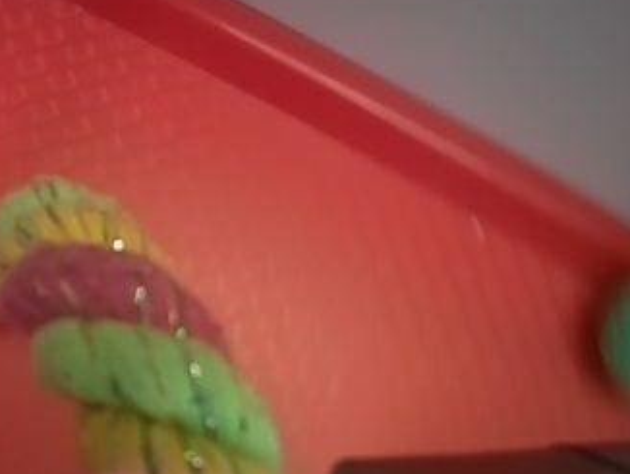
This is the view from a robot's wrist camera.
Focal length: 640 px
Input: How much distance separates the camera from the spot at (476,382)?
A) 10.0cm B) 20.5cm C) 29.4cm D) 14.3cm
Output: B)
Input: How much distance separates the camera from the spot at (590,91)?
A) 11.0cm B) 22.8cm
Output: B)
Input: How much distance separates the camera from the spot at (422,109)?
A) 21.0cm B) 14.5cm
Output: A)
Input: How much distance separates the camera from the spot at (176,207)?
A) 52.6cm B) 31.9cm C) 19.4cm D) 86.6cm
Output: C)
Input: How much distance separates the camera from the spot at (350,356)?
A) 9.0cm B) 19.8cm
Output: B)
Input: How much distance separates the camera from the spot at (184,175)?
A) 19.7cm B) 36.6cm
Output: A)
